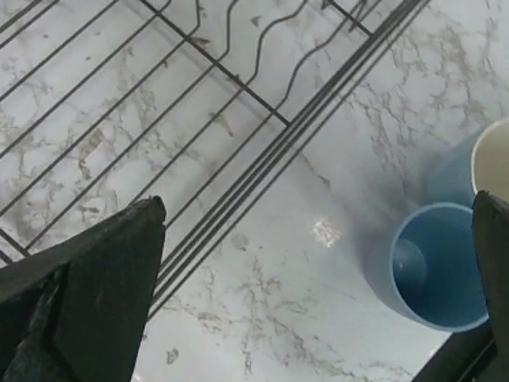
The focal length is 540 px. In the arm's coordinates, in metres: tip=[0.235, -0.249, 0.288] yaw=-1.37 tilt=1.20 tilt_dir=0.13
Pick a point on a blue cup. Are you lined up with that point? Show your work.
Blue cup: at (438, 266)
Going straight down, the gripper lands at: (255, 274)
Gap right in the image ≈ 0.138 m
Gap up in the image ≈ 0.006 m
Image right, in the arm's axes = (cos(yaw), sin(yaw)) = (cos(-1.37), sin(-1.37)) = (0.199, -0.980)
Image up, in the arm's axes = (-sin(yaw), cos(yaw)) = (0.980, 0.199)
Move = gap right · image right + gap up · image up = 0.138 · (0.199, -0.980) + 0.006 · (0.980, 0.199) = (0.033, -0.134) m
Goal = tip + move = (0.235, -0.249) + (0.033, -0.134) = (0.268, -0.383) m
Distance to move = √(0.033² + (-0.134)²) = 0.138 m
Lined up (within 0.02 m)? 0.138 ≥ 0.02, so no
